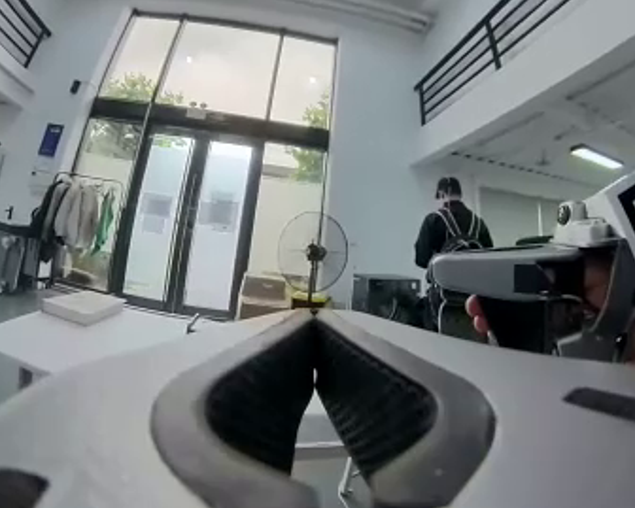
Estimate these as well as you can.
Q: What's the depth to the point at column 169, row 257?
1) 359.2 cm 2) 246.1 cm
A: 1)
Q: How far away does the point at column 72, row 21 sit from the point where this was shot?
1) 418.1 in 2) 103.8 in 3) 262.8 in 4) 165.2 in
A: 2)
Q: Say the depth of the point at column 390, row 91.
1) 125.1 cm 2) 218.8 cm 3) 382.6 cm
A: 3)
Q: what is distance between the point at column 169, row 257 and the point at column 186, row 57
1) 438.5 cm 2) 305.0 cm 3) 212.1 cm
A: 2)
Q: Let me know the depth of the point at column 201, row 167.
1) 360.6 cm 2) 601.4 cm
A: 1)
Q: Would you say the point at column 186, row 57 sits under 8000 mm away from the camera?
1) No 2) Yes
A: 2)
